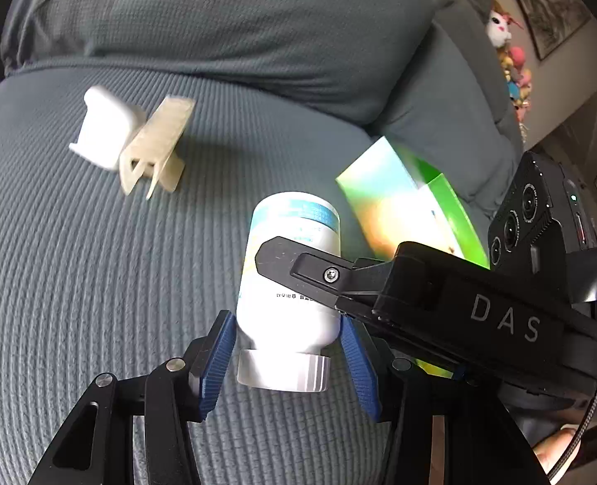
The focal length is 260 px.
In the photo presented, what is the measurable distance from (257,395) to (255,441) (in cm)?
2.9

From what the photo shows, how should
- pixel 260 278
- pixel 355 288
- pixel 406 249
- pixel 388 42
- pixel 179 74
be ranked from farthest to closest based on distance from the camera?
pixel 388 42
pixel 179 74
pixel 260 278
pixel 355 288
pixel 406 249

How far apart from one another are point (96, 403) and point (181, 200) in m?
0.146

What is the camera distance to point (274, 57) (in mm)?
273

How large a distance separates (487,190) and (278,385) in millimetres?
1211

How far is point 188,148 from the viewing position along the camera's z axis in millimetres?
196

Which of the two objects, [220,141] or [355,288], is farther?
[220,141]

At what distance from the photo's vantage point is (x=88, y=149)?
123 mm

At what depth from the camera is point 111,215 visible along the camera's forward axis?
0.132 m

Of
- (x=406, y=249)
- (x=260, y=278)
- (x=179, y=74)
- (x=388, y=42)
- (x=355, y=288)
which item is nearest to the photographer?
(x=406, y=249)

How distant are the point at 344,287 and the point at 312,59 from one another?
33.8cm

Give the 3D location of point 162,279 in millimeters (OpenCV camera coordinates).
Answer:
(-79, 21, 133)

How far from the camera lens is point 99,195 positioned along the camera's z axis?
13.4cm

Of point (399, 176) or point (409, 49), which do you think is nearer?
point (399, 176)

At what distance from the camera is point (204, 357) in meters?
0.078

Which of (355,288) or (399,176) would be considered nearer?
(355,288)

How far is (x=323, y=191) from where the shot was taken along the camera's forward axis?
0.848 ft

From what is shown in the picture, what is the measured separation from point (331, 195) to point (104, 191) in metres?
0.209

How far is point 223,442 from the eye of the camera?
3.99 inches

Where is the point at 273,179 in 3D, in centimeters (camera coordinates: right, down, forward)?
(-2.3, -5.8, 22.9)

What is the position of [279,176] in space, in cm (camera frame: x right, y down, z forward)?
(-1.8, -6.2, 23.6)

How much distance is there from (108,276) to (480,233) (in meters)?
1.012

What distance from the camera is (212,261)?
157 mm
